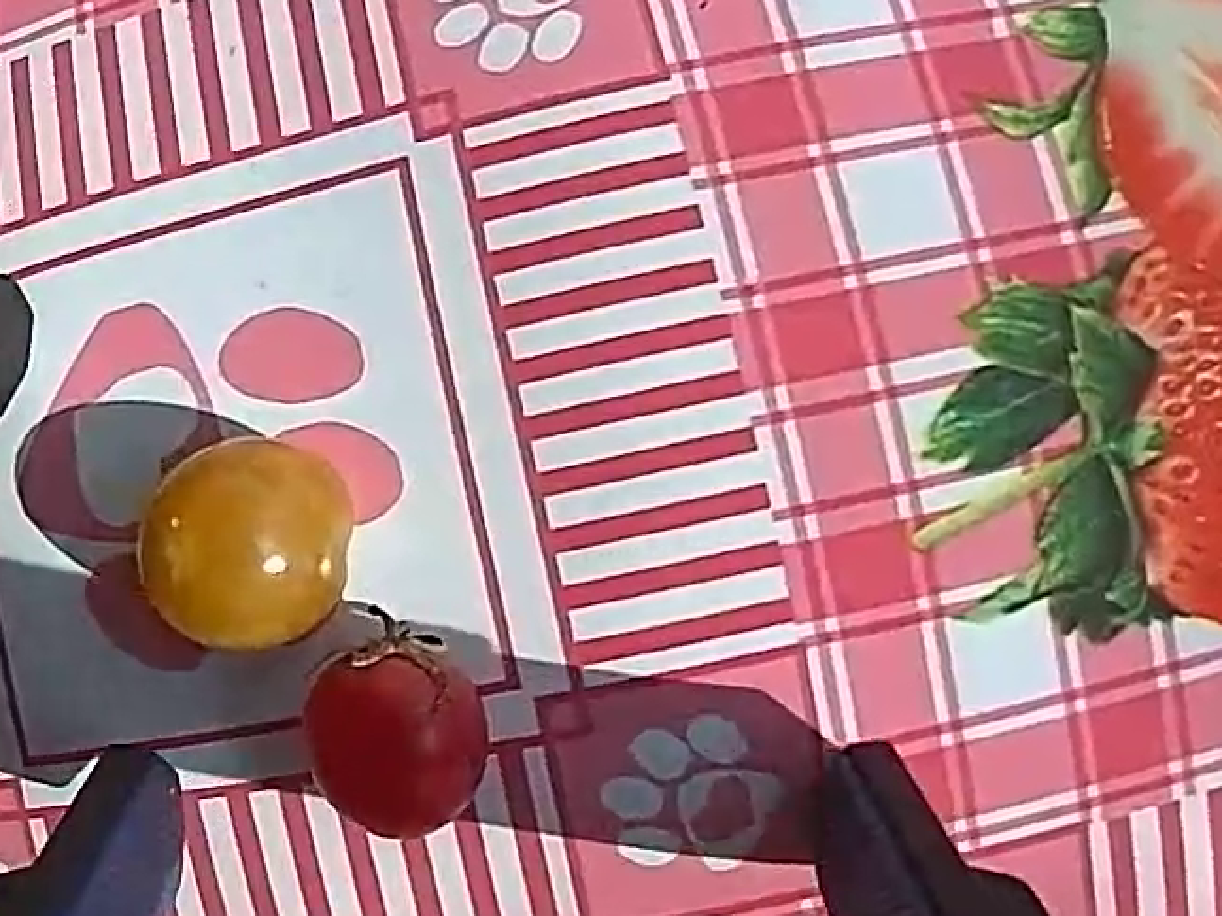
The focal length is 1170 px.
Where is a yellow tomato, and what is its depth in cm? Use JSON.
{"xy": [244, 531], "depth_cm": 11.8}
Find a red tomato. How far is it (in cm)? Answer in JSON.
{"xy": [391, 718], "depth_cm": 11.6}
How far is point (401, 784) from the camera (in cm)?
11.6
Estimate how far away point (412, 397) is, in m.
0.134
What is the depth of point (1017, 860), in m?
0.120
